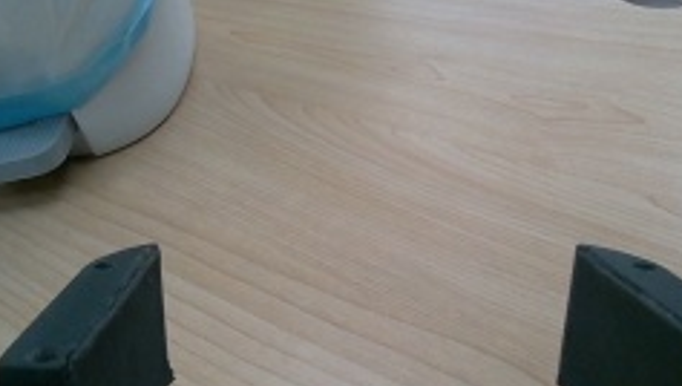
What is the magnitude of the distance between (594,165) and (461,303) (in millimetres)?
94

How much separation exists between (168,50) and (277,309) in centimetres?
17.6

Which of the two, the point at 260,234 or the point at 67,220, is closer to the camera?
the point at 260,234

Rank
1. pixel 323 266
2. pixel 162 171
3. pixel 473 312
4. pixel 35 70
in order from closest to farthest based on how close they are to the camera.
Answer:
pixel 473 312, pixel 323 266, pixel 35 70, pixel 162 171

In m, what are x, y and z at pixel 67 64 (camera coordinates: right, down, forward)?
(-0.125, -0.058, 0.285)

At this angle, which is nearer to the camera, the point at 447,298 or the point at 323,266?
the point at 447,298

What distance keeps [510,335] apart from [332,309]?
6.4 centimetres

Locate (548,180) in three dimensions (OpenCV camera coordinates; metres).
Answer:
(0.086, -0.005, 0.268)

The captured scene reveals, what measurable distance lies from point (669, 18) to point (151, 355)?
353 millimetres

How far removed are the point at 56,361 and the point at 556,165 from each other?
245 millimetres

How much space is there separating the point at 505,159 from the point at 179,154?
16.0 centimetres

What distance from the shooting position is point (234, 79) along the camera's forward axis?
1.218ft

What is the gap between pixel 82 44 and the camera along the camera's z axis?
0.283m

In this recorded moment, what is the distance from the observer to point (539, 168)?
0.275 meters

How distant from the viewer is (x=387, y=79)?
34.7cm

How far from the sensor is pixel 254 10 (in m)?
0.441

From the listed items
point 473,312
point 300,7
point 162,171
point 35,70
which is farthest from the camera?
point 300,7

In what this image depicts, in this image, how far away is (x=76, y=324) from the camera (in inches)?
2.88

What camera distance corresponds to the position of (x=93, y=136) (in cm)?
31.6

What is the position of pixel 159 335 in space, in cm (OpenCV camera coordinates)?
(-3.0, 2.3, 9.9)

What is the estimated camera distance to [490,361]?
0.671 ft

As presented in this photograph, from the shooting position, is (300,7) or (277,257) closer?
(277,257)

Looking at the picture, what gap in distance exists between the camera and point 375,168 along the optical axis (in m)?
0.289
